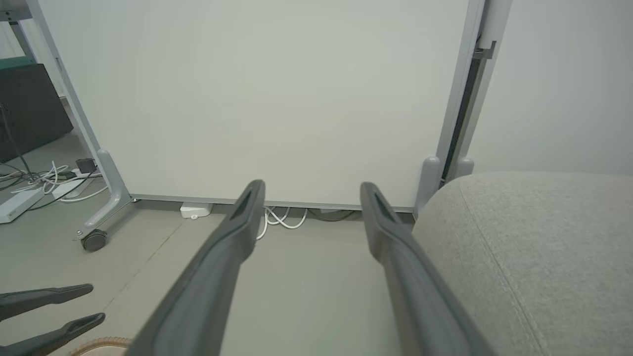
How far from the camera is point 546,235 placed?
8.75 inches

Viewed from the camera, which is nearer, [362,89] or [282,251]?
[362,89]

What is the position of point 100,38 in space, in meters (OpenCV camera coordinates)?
(-0.517, -0.333, 0.558)

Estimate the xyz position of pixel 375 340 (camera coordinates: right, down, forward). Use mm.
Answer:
(121, 328, 476)

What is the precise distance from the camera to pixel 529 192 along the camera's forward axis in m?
0.28

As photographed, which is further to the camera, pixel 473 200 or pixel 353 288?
pixel 353 288

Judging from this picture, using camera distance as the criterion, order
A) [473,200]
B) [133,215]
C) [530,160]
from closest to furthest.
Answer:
[473,200] < [530,160] < [133,215]

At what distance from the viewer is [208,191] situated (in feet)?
2.50

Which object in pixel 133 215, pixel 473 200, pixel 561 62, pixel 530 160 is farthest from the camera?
pixel 133 215

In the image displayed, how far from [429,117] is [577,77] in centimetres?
30.8

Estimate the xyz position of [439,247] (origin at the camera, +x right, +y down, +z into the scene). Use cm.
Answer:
(15.7, 8.9, 30.2)

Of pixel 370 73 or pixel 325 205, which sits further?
pixel 325 205

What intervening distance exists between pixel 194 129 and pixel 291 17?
1.237 feet

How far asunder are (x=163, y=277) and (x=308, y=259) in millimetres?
375

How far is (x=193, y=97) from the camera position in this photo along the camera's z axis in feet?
1.99

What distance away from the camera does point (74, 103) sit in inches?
25.70

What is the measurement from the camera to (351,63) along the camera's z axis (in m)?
0.52

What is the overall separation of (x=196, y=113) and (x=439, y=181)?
668 mm

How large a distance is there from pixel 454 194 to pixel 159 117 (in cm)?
71.4

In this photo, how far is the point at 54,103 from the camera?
1.56 meters

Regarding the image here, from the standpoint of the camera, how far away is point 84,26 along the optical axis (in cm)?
54.7

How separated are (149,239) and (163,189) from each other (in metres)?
0.16

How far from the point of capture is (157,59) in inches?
22.37
